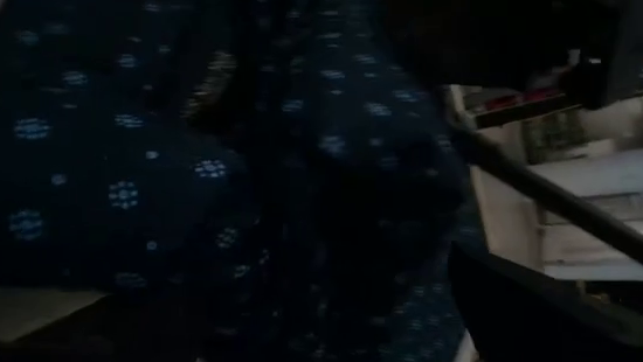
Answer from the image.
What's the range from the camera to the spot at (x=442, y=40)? 19.4 cm
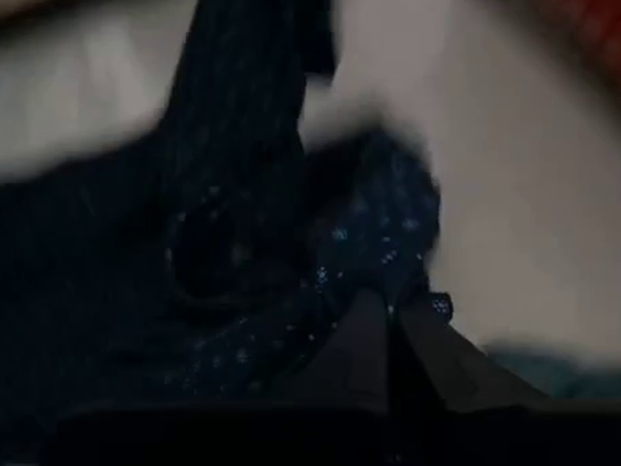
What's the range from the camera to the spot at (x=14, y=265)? 35.8 cm
